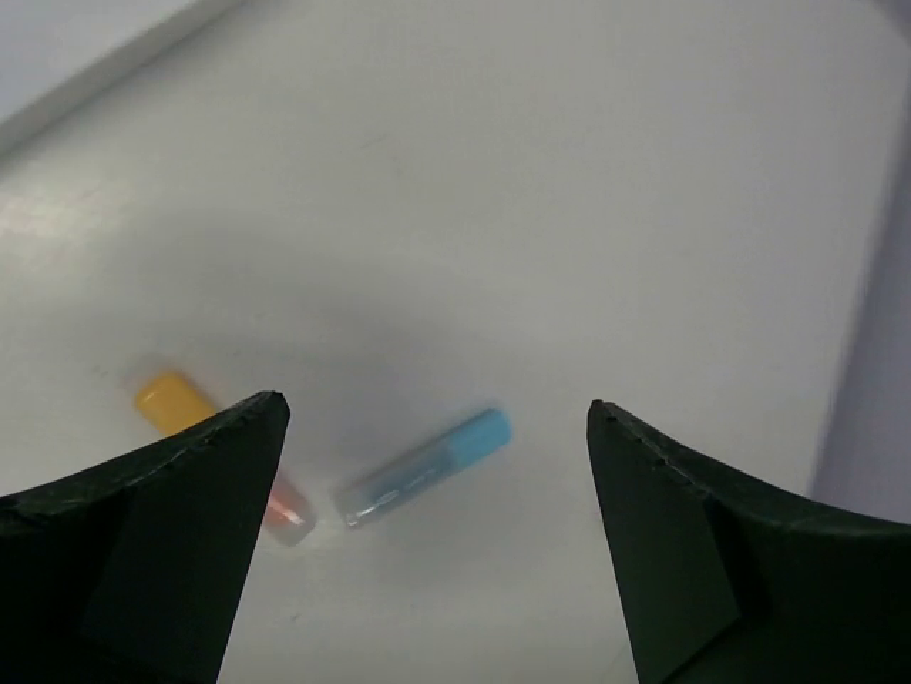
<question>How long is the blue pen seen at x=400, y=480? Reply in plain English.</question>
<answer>Taking its longest dimension, the blue pen seen at x=400, y=480 measures about 115 millimeters.</answer>
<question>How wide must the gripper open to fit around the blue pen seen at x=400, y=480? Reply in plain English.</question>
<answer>Width-wise, the blue pen seen at x=400, y=480 comes in at 23 millimeters.</answer>
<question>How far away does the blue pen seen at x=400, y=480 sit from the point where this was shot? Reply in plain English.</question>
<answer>The estimated depth of the blue pen seen at x=400, y=480 from the camera is 329 millimeters.</answer>
